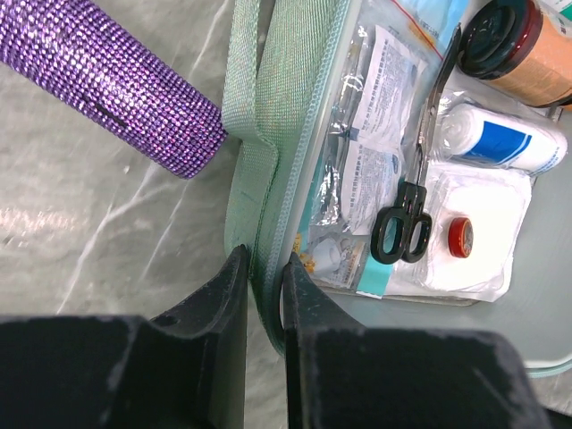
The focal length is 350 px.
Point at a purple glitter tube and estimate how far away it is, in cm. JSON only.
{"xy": [63, 44], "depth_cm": 12.4}
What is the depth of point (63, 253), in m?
0.170
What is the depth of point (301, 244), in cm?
19.0
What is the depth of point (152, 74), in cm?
14.0
